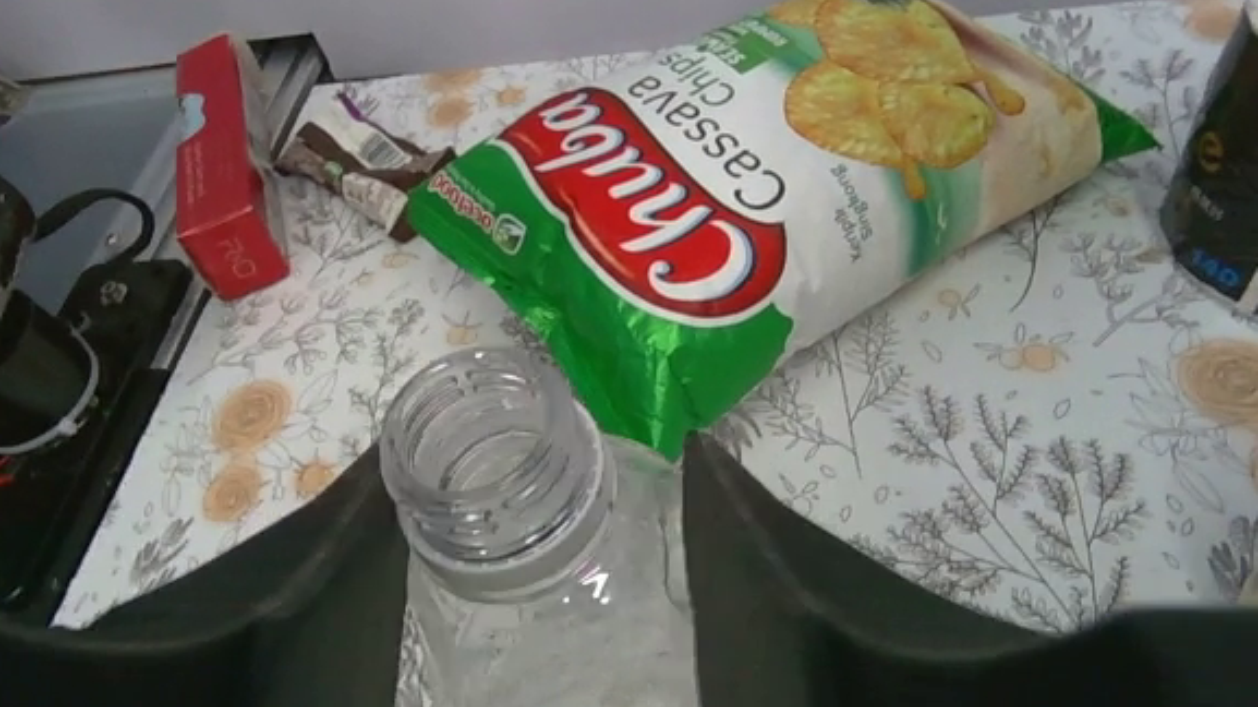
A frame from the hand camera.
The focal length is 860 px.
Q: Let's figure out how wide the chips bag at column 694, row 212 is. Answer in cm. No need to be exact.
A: 13 centimeters
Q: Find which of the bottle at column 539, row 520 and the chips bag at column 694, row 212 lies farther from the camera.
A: The chips bag
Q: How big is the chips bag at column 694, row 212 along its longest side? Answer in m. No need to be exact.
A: 0.22 meters
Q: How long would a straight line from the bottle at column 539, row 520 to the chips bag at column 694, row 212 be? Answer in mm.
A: 205 millimeters
